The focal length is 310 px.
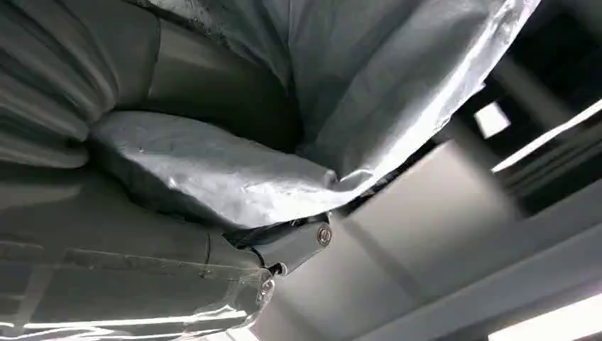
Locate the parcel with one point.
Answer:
[356,93]

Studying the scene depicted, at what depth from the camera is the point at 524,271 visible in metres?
1.96

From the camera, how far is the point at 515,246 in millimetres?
1967

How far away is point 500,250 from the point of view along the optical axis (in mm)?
1998
